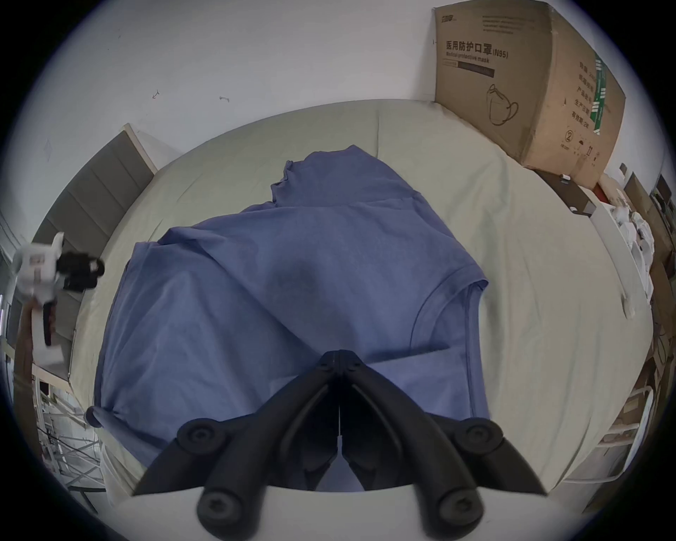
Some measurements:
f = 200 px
### Which one is less deep in the scene, the spot at column 513, row 249 or the spot at column 449, row 397?
The spot at column 449, row 397 is closer to the camera.

### Estimate depth: the spot at column 430, row 126.
Its depth is about 0.416 m.

### dist the spot at column 449, row 397 to the spot at column 430, row 126?
It comes to 0.598 m.

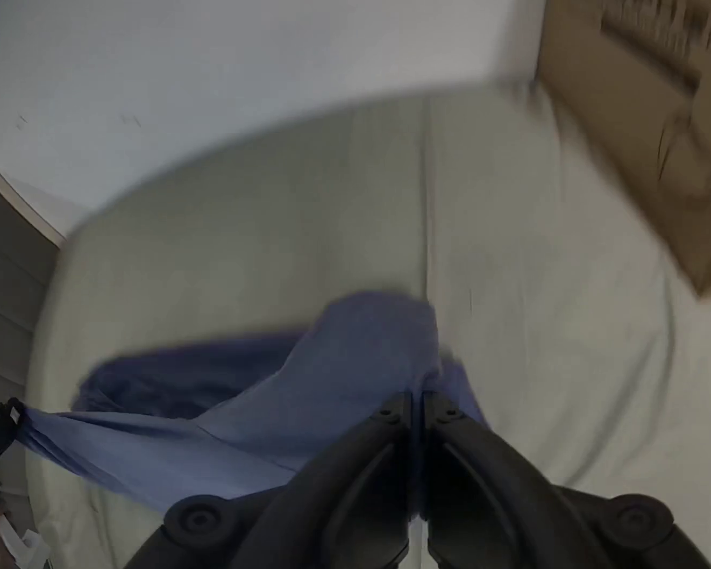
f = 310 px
### Which one is less deep in the scene, the spot at column 592, row 136 or the spot at column 648, row 146?
The spot at column 648, row 146 is closer to the camera.

### Estimate depth: the spot at column 420, row 475.
Its depth is about 0.088 m.

### dist the spot at column 409, row 206 to the spot at column 512, row 403?
It comes to 0.267 m.

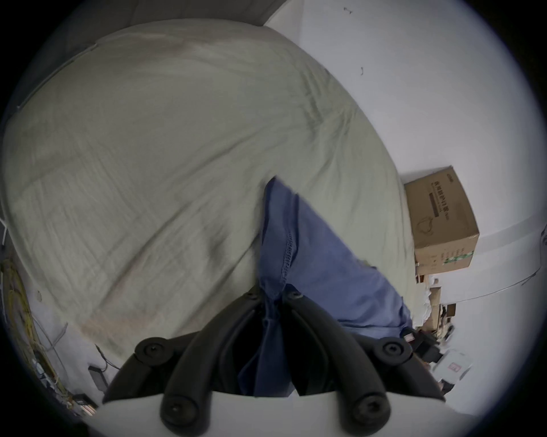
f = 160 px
### Which one is less deep in the scene, the spot at column 322, row 176 or the spot at column 189, row 117?
The spot at column 189, row 117 is closer to the camera.

### Estimate depth: the spot at column 348, row 131.
Its depth is about 0.369 m.

### dist the spot at column 337, row 97 to the spot at column 181, row 223?
It comes to 0.635 m.

